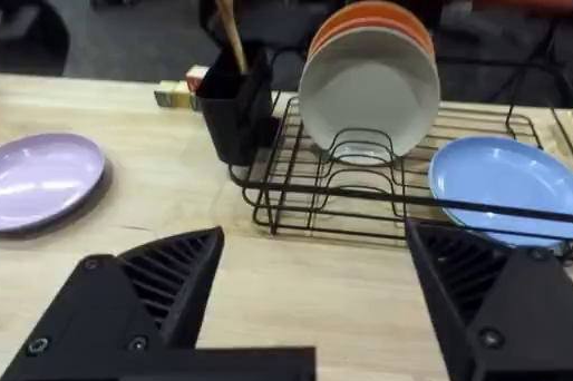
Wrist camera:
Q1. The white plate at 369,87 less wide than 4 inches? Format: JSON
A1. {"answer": false}

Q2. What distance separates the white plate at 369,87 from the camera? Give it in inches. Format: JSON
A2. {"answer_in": 20.6}

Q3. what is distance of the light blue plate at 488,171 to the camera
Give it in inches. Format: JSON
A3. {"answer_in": 20.1}

